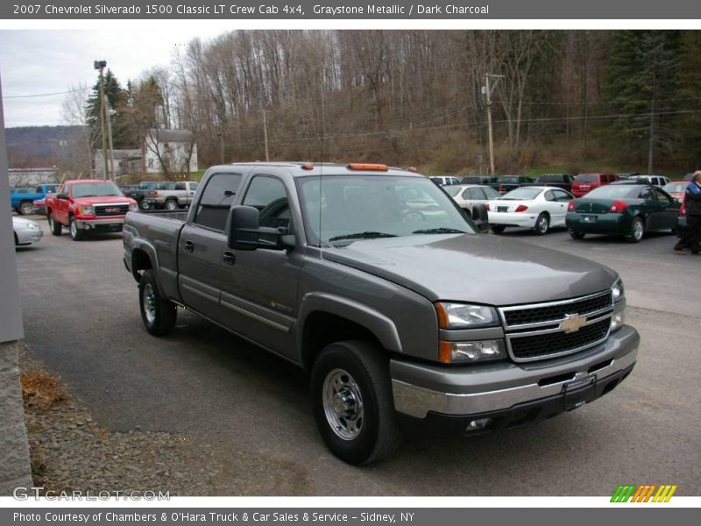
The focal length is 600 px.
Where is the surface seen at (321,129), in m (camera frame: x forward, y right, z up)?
(5.53, -0.27, 1.24)

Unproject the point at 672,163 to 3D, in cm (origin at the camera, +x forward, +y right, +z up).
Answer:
(5169, 2793, 862)

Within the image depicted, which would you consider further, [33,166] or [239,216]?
[33,166]

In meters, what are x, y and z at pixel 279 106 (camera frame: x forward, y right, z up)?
(9.96, -1.18, 2.61)

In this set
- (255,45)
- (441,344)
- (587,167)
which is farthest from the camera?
(587,167)

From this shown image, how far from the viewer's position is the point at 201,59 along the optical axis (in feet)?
28.5

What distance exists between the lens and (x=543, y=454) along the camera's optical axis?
13.5ft

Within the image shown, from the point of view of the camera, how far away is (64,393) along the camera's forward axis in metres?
5.23

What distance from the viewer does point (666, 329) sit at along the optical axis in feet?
24.1

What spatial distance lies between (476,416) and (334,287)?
128 centimetres

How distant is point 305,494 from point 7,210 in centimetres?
240

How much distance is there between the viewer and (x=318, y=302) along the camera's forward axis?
411 cm

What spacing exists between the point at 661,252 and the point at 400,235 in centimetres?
1189

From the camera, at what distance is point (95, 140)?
58438mm

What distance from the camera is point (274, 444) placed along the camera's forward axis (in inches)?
169

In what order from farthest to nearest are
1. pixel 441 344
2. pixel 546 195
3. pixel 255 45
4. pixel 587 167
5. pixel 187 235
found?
pixel 587 167
pixel 546 195
pixel 255 45
pixel 187 235
pixel 441 344

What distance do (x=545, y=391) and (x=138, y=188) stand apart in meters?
43.1

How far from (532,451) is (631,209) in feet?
44.8

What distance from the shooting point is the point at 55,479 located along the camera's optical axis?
3768 mm

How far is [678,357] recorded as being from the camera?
20.4 ft

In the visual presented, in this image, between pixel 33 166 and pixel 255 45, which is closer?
pixel 255 45

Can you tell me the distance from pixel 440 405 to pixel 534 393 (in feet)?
1.91

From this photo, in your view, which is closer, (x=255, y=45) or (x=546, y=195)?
(x=255, y=45)
